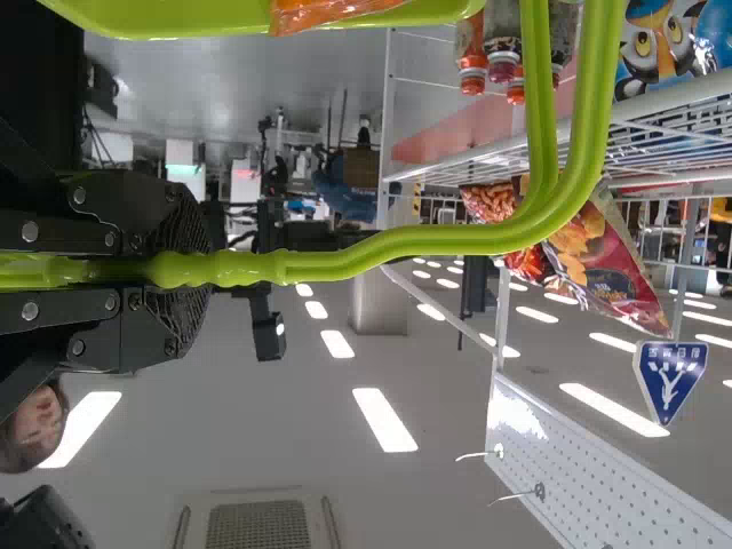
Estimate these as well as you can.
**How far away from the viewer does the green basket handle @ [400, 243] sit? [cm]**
Estimated at 16.2 centimetres.

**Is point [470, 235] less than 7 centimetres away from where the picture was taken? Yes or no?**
no

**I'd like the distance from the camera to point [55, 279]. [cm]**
12.3 centimetres or so.

